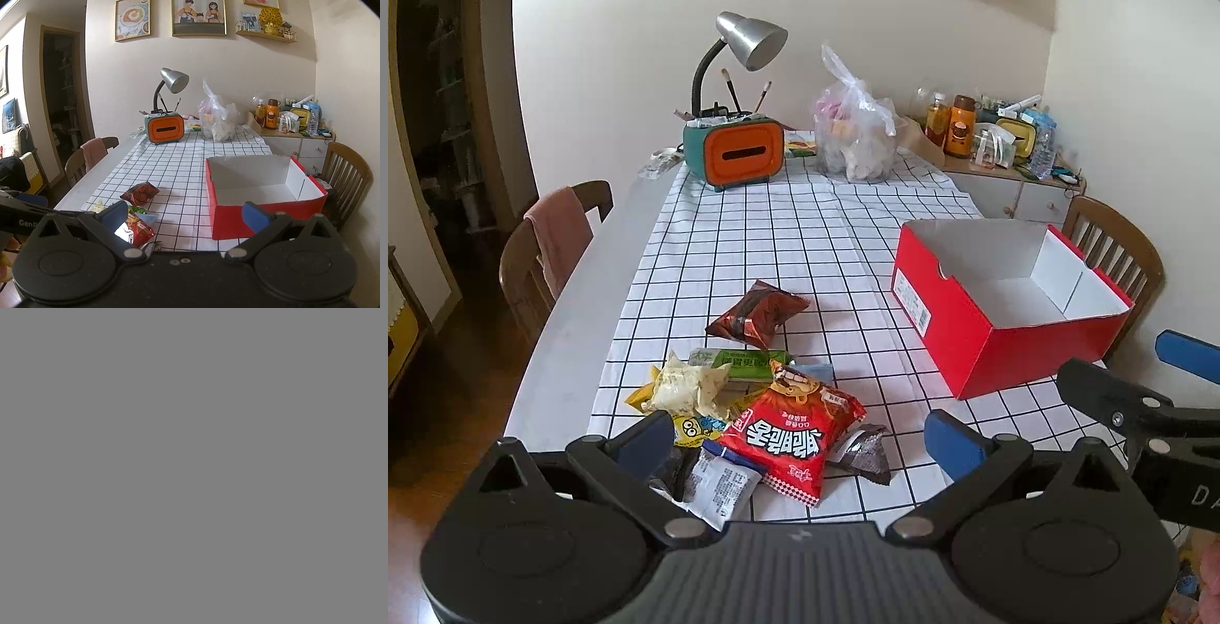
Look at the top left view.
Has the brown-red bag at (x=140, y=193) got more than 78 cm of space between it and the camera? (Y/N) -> N
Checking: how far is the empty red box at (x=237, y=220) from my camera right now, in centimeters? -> Close to 33.4 cm.
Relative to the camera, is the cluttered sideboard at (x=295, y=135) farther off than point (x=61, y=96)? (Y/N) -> N
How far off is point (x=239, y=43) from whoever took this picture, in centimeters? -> Roughly 100.5 cm.
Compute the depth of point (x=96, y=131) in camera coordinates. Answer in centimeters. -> Looks like 139.3 cm.
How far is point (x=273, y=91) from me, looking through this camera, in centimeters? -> The camera is 112.1 cm from point (x=273, y=91).
